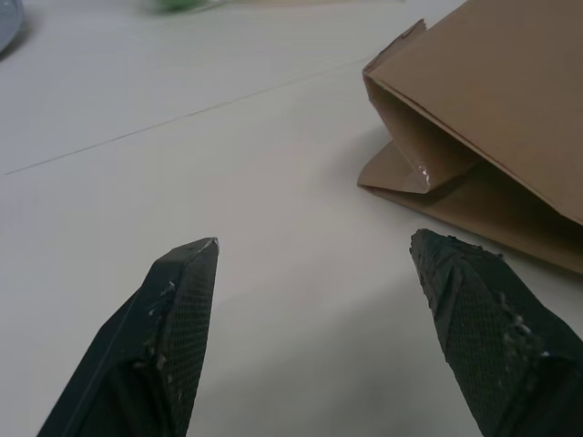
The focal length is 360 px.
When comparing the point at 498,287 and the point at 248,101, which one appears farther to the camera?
the point at 248,101

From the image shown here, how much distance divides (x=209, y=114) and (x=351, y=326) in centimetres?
19.3

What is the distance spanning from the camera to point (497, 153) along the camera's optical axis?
11.7cm

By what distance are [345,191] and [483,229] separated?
6.9 centimetres

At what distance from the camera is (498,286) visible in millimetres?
67

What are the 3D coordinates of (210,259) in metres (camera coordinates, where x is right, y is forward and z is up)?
(-0.021, 0.093, -0.010)

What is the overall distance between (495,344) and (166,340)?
58 millimetres

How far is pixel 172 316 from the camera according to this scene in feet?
0.213

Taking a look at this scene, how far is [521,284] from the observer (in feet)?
0.221

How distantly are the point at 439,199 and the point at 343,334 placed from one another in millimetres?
94

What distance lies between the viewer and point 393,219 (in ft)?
0.580

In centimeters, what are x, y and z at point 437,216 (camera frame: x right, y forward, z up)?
(7.0, 17.1, 0.2)

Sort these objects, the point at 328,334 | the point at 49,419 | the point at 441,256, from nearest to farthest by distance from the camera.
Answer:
the point at 49,419 < the point at 441,256 < the point at 328,334

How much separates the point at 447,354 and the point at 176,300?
0.061 meters

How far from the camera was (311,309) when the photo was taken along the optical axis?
13.3cm

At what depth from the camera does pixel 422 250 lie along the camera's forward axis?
3.75 inches

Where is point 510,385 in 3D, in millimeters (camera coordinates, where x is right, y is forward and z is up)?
(37, 61, -28)

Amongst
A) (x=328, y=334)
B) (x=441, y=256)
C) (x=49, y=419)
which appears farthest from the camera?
(x=328, y=334)

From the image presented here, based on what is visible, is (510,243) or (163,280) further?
(510,243)

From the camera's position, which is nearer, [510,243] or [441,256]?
[441,256]

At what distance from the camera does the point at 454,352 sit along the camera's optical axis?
79 millimetres

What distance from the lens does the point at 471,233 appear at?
0.173 m

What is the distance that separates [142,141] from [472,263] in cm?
23.0
